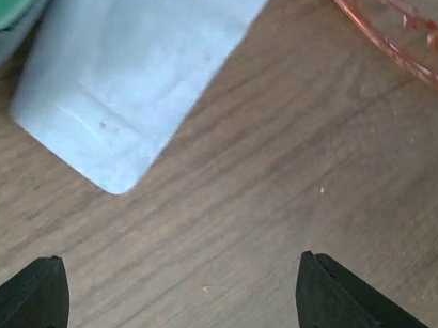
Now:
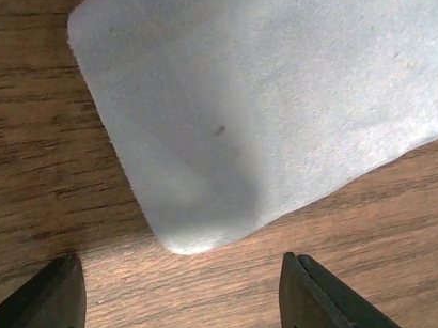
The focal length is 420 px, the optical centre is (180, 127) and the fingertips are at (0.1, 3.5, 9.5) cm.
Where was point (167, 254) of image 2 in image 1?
[104, 202]
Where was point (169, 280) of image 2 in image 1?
[112, 215]
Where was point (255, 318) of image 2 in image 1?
[175, 223]
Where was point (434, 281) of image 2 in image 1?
[276, 166]
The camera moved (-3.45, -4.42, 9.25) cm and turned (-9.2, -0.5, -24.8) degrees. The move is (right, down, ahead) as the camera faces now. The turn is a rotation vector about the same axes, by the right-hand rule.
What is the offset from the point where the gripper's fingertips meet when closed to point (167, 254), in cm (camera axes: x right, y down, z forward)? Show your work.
Match in image 1: (104, 202)
Lens distortion: small
Corrected for the turn = (104, 202) rotated by (9.2, 0.5, 24.8) degrees = (98, 98)
Shift in y = 98 - 254 = -156 px
Pixels from centre = 98 - 127 = -29 px
Depth = (focal length × move down - pixels from centre × move ahead) / shift = (420 × (-4.42) - (-29) × 9.25) / (-156) = (-1856.4 - (-268.25)) / (-156) = -1588.15 / (-156) = 10.2 cm
Right of the camera = (x - centre x) × depth / focal length = (167 - 180) × 10.2 / 420 = -0.3 cm
Down from the camera = (y - centre y) × depth / focal length = (254 - 127) × 10.2 / 420 = 3.1 cm
Offset = (right, down, depth) - fingertips = (-0.3, 3.1, 10.2) - (0.1, 3.5, 9.5) = (-0.4, -0.4, 0.7) cm
If I closed now, would that point be between the fingertips? maybe
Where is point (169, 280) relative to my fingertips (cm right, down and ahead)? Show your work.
Match in image 1: (112, 215)
Lens distortion: small
Corrected for the turn = (112, 215) rotated by (9.2, 0.5, 24.8) degrees = (101, 113)
Shift in y = 113 - 280 = -167 px
Pixels from centre = 113 - 127 = -14 px
Depth = (focal length × move down - pixels from centre × move ahead) / shift = (420 × (-4.42) - (-14) × 9.25) / (-167) = (-1856.4 - (-129.5)) / (-167) = -1726.9 / (-167) = 10.3 cm
Right of the camera = (x - centre x) × depth / focal length = (169 - 180) × 10.3 / 420 = -0.3 cm
Down from the camera = (y - centre y) × depth / focal length = (280 - 127) × 10.3 / 420 = 3.8 cm
Offset = (right, down, depth) - fingertips = (-0.3, 3.8, 10.3) - (0.1, 3.5, 9.5) = (-0.4, 0.3, 0.8) cm
If I closed now, would that point be between the fingertips? maybe
